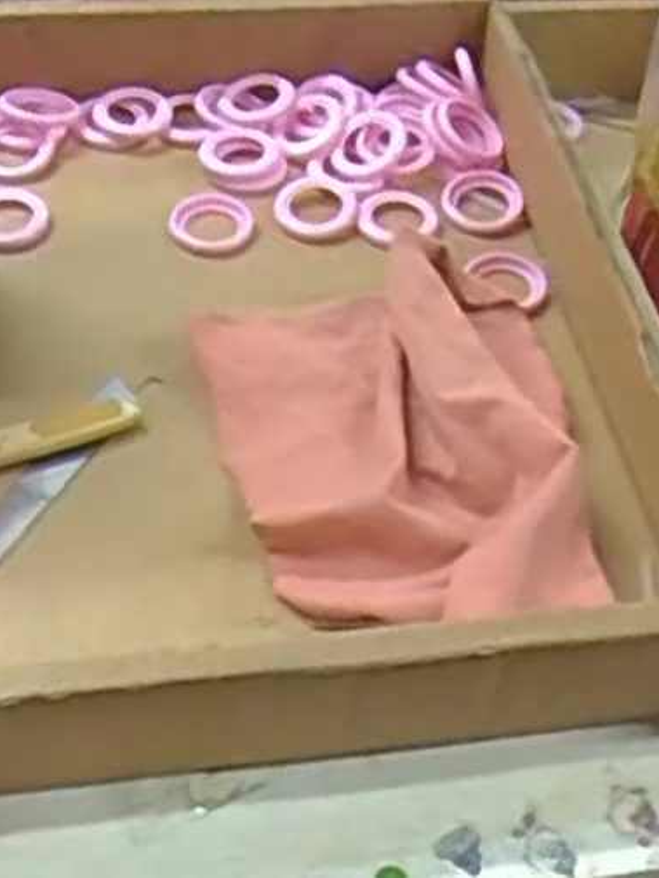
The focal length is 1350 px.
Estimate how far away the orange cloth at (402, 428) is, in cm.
50.4
